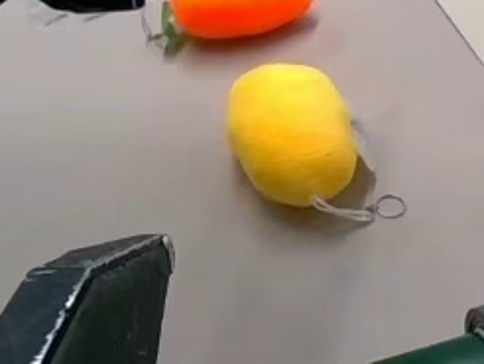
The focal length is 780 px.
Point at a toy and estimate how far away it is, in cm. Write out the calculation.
Pixel: (290, 124)
Edges: (230, 147), (350, 123)
Span in pixels = √((350 − 230)² + (147 − 123)²) = 122 px
Actual span ≈ 6.4 cm
Distance = focal length × actual span ÷ span in pixels = 780 × 6.4 ÷ 122 = 40.9 cm
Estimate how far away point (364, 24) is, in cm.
55.1
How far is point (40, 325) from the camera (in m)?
0.068
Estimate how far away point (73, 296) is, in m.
0.072
